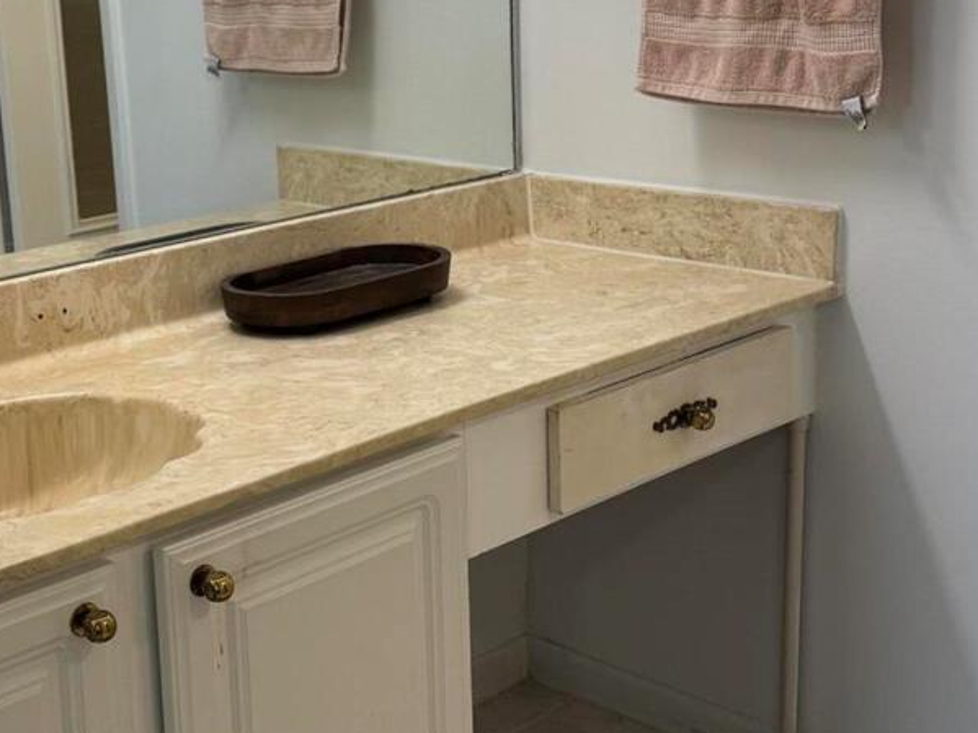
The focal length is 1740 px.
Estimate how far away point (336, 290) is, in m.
2.256
